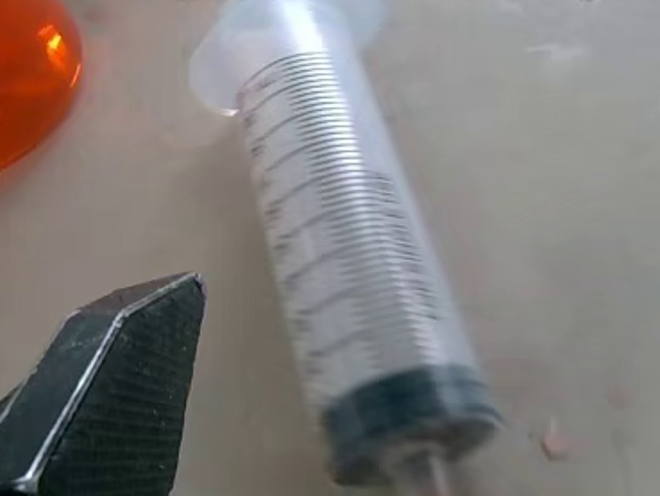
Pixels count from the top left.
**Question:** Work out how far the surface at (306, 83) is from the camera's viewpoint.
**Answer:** 16.1 cm

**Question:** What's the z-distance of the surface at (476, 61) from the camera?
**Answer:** 18.3 cm

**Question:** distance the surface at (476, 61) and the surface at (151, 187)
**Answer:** 8.9 cm

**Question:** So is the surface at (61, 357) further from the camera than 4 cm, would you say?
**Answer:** yes

